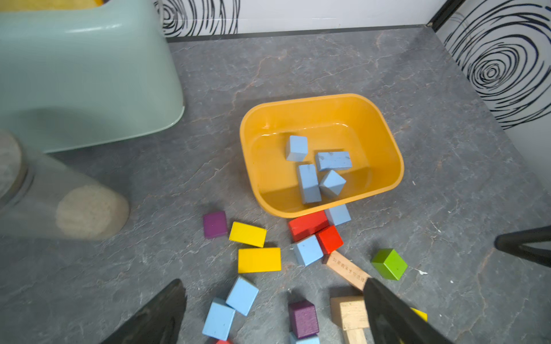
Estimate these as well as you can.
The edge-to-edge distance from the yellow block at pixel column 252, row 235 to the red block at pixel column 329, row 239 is 0.07 m.
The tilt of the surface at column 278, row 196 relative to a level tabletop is 1 degree.
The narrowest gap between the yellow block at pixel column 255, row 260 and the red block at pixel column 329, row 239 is 0.06 m.
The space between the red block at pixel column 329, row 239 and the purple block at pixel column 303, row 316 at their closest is 0.06 m.
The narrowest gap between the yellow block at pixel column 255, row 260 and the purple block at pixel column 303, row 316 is 0.04 m.
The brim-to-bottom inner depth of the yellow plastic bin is 0.06 m.
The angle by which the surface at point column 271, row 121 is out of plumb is 7 degrees.
